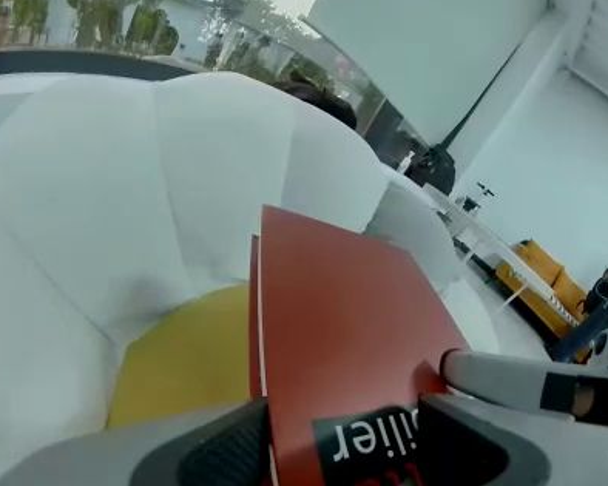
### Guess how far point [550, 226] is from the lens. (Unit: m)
1.83 m.

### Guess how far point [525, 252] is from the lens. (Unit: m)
1.85 m.

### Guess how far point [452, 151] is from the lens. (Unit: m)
1.73 m.

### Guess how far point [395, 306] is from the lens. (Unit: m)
0.15 m.

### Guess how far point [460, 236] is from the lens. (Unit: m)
2.59 m.

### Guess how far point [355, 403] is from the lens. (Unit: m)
0.10 m.

